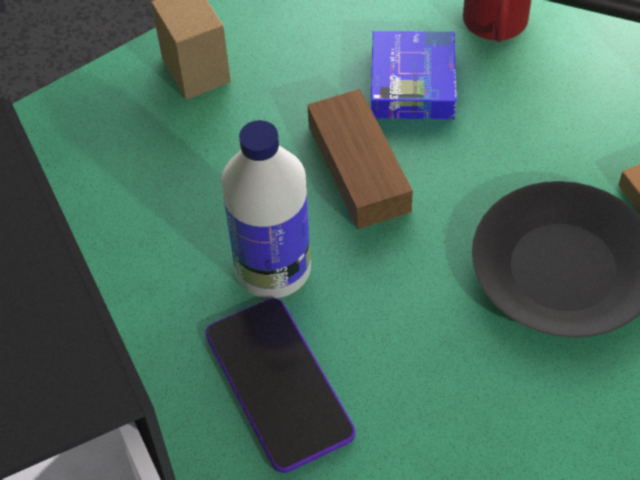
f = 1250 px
the box @ [192, 44] camera depth: 116 cm.
how much farther the surface at [227, 101] is than the phone @ [280, 385]: 19 cm.
the block @ [359, 159] observed depth: 113 cm.
front-most of the surface at [217, 172], the surface at [578, 424]: The surface at [578, 424].
dist the surface at [578, 424] to the block @ [359, 159]: 31 cm.
